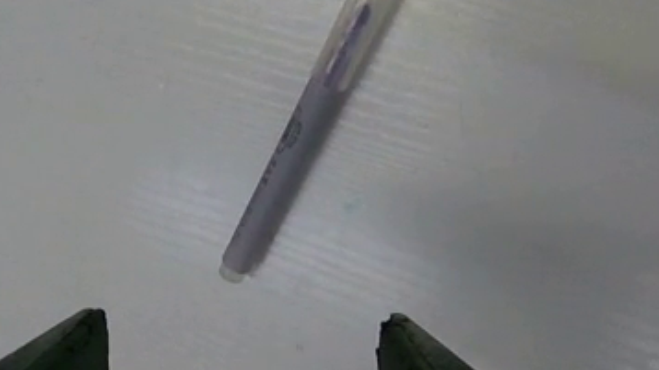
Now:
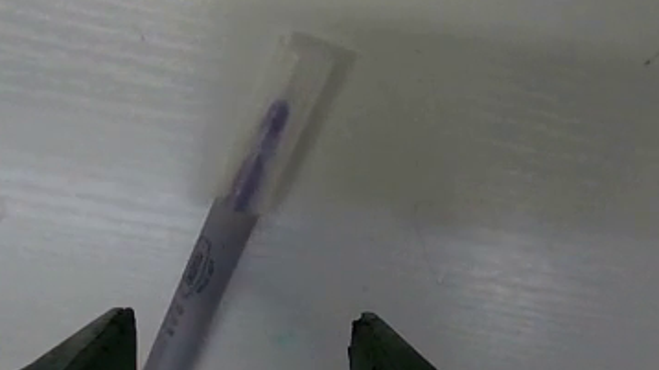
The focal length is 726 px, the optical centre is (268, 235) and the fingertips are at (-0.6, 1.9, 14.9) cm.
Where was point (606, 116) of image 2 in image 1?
[617, 35]
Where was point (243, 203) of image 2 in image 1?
[331, 81]
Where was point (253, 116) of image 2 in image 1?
[344, 14]
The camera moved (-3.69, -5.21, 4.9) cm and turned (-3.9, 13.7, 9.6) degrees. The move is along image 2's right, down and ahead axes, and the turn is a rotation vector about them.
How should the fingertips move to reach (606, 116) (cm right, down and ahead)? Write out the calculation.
Match in image 1: (617, 35)
Lens distortion: small
Without the rotation = (617, 35) rotated by (3.9, -13.7, -9.6) degrees = (389, -41)
Disparity in x = 389 - 606 = -217 px
Pixels from centre = 389 - 268 = 121 px
Depth = (focal length · move right - pixels from centre · move ahead) / disparity = (726 · (-3.69) - 121 · 4.9) / (-217) = (-2678.94 - 592.9) / (-217) = -3271.84 / (-217) = 15.1 cm
Right of the camera = (x - centre x) · depth / focal length = (606 - 268) · 15.1 / 726 = 7.0 cm
Down from the camera = (y - centre y) · depth / focal length = (116 - 235) · 15.1 / 726 = -2.5 cm
Offset = (right, down, depth) - fingertips = (7.0, -2.5, 15.1) - (-0.6, 1.9, 14.9) = (7.6, -4.4, 0.2) cm
If I closed now, would that point be between the fingertips? no
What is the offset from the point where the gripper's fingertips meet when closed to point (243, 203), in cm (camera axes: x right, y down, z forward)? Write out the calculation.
Match in image 1: (331, 81)
Lens distortion: small
Without the rotation = (331, 81) rotated by (3.9, -13.7, -9.6) degrees = (125, 32)
Disparity in y = 32 - 203 = -171 px
Pixels from centre = 32 - 235 = -203 px
Depth = (focal length · move down - pixels from centre · move ahead) / disparity = (726 · (-5.21) - (-203) · 4.9) / (-171) = (-3782.46 - (-994.7)) / (-171) = -2787.76 / (-171) = 16.3 cm
Right of the camera = (x - centre x) · depth / focal length = (243 - 268) · 16.3 / 726 = -0.6 cm
Down from the camera = (y - centre y) · depth / focal length = (203 - 235) · 16.3 / 726 = -0.7 cm
Offset = (right, down, depth) - fingertips = (-0.6, -0.7, 16.3) - (-0.6, 1.9, 14.9) = (0.0, -2.6, 1.4) cm
If I closed now, would that point be between the fingertips? no
